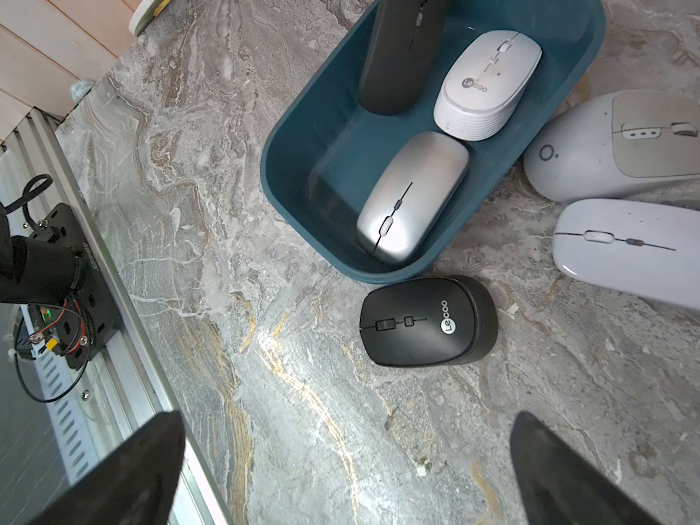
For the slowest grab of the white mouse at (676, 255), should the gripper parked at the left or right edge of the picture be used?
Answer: Left.
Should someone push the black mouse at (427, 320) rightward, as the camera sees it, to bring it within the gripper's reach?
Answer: No.
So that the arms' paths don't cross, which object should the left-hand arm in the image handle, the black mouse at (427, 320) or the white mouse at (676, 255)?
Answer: The black mouse.
